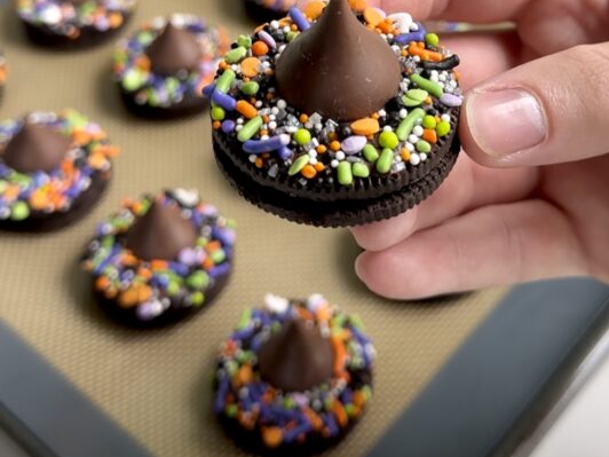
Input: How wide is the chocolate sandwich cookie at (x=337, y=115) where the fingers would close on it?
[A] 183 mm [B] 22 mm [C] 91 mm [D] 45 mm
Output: D
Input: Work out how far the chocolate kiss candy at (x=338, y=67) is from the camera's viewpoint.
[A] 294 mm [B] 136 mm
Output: A
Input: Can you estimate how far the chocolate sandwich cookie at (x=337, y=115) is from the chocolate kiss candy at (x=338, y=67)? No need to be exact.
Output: 9 mm
